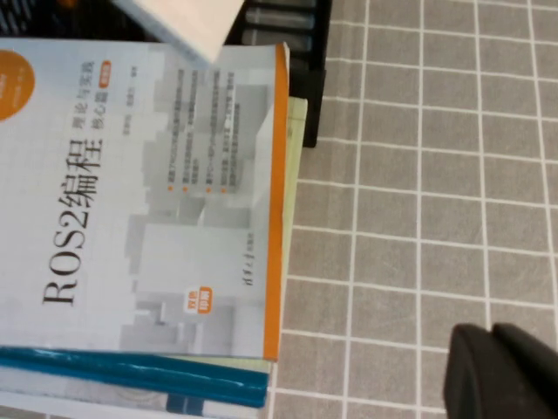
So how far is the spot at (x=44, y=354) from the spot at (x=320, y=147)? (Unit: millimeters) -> Approximately 249 millimeters
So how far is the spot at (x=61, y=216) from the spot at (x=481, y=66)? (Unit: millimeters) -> Approximately 360 millimeters
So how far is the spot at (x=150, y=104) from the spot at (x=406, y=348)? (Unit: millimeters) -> Approximately 235 millimeters
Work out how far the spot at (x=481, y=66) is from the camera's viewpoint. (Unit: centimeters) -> Approximately 45.7 centimeters
